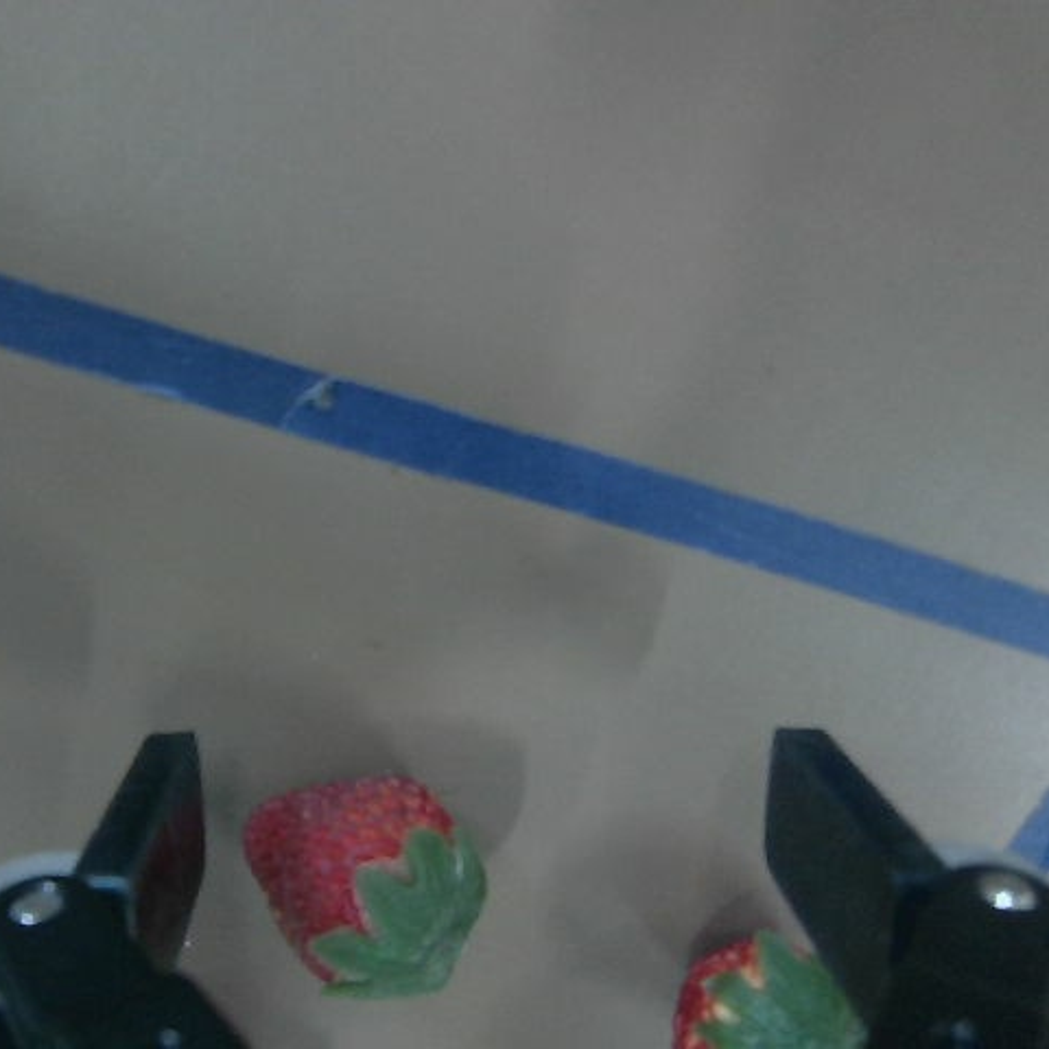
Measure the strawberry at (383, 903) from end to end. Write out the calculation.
True span ≈ 3.2 cm
Opposite edges: (327, 785), (425, 990)
Span in the image = √((425 - 327)² + (990 - 785)²) = 227 px
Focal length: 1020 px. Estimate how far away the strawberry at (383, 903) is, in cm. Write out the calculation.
Distance from the camera = focal length · true span / span in the image = 1020 · 3.2 / 227 = 14.4 cm
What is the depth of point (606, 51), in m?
0.124
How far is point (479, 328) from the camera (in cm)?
13.7
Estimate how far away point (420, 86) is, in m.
0.126
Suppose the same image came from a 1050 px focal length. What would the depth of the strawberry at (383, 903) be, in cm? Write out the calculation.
Distance from the camera = focal length · true span / span in the image = 1050 · 3.2 / 227 = 14.8 cm
